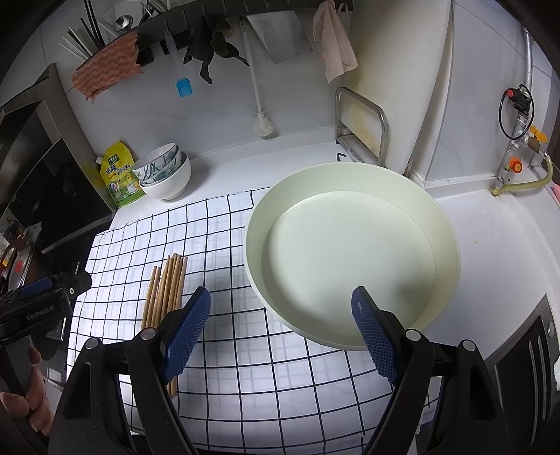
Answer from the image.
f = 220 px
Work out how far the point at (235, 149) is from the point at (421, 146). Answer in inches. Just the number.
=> 17.0
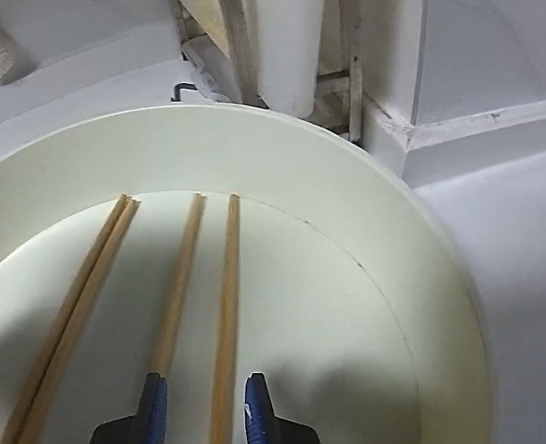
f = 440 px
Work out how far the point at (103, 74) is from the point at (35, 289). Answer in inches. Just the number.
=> 11.0
